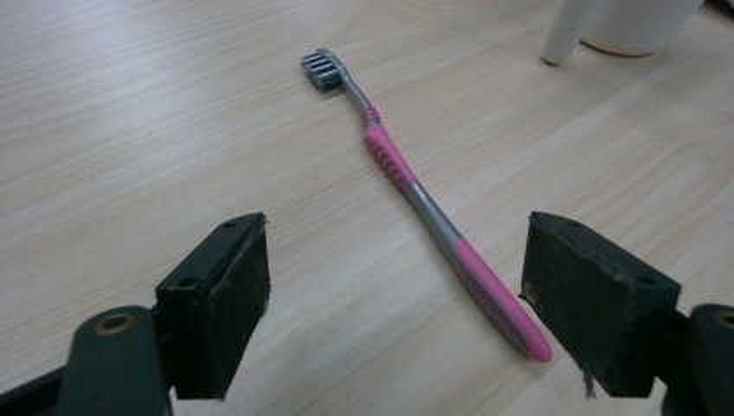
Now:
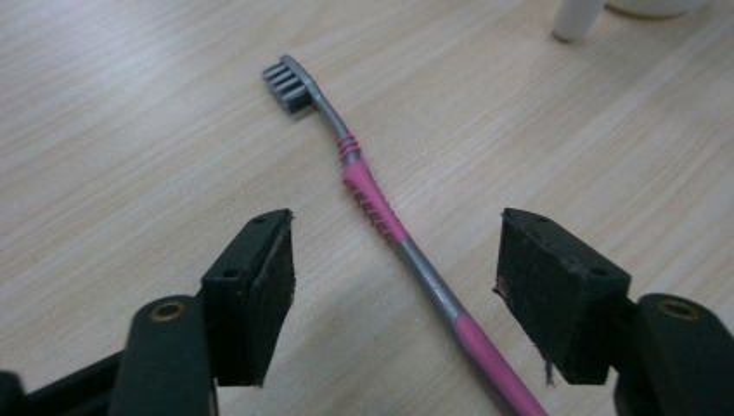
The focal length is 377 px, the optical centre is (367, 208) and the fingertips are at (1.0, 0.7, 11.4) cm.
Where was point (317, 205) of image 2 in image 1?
[339, 159]
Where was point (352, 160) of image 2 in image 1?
[372, 124]
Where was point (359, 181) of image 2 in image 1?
[378, 137]
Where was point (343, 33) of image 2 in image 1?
[370, 42]
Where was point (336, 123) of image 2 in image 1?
[361, 99]
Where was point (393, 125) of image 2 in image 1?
[408, 108]
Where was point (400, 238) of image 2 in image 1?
[411, 180]
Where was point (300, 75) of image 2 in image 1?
[334, 62]
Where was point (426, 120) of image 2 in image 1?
[436, 107]
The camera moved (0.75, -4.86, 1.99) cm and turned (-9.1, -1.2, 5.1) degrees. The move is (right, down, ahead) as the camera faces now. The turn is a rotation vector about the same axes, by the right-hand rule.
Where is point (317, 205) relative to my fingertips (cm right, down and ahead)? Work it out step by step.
Same point in image 1: (339, 159)
Lens distortion: small
Corrected for the turn = (339, 159) rotated by (9.1, 1.2, -5.1) degrees = (339, 99)
Shift in y = 99 − 205 = -106 px
Pixels from centre = 99 − 208 = -109 px
Depth = (focal length × move down − pixels from centre × move ahead) ÷ shift = (377 × (-4.86) − (-109) × 1.99) ÷ (-106) = (-1832.22 − (-216.91)) ÷ (-106) = -1615.31 ÷ (-106) = 15.2 cm
Right of the camera = (x − centre x) × depth ÷ focal length = (317 − 367) × 15.2 ÷ 377 = -2.0 cm
Down from the camera = (y − centre y) × depth ÷ focal length = (205 − 208) × 15.2 ÷ 377 = -0.1 cm
Offset = (right, down, depth) − fingertips = (-2.0, -0.1, 15.2) − (1.0, 0.7, 11.4) = (-3.0, -0.8, 3.8) cm
Between the fingers? no
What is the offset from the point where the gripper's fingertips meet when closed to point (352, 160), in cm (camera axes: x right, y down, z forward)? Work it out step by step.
Same point in image 1: (372, 124)
Lens distortion: small
Corrected for the turn = (372, 124) rotated by (9.1, 1.2, -5.1) degrees = (370, 58)
Shift in y = 58 − 160 = -102 px
Pixels from centre = 58 − 208 = -150 px
Depth = (focal length × move down − pixels from centre × move ahead) ÷ shift = (377 × (-4.86) − (-150) × 1.99) ÷ (-102) = (-1832.22 − (-298.5)) ÷ (-102) = -1533.72 ÷ (-102) = 15.0 cm
Right of the camera = (x − centre x) × depth ÷ focal length = (352 − 367) × 15.0 ÷ 377 = -0.6 cm
Down from the camera = (y − centre y) × depth ÷ focal length = (160 − 208) × 15.0 ÷ 377 = -1.9 cm
Offset = (right, down, depth) − fingertips = (-0.6, -1.9, 15.0) − (1.0, 0.7, 11.4) = (-1.6, -2.6, 3.6) cm
Between the fingers? no
